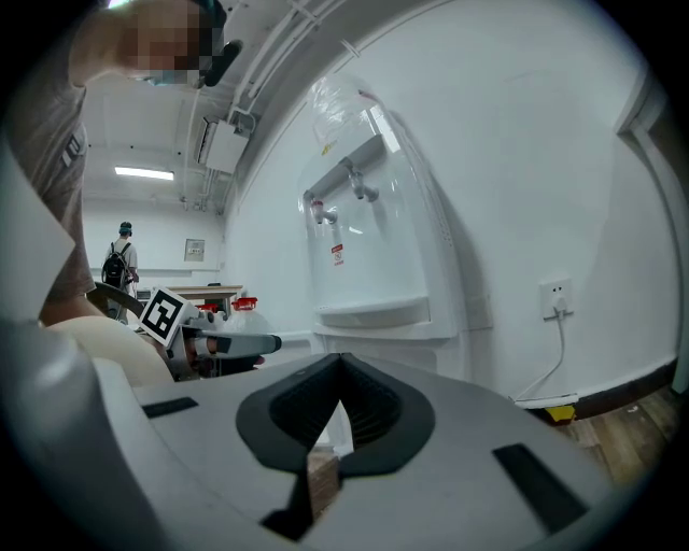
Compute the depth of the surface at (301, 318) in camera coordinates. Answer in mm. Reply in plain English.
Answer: Maybe 945 millimetres.
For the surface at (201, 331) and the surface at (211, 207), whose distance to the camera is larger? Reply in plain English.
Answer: I'd go with the surface at (211, 207).
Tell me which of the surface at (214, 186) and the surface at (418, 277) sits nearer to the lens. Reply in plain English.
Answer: The surface at (418, 277) is closest.
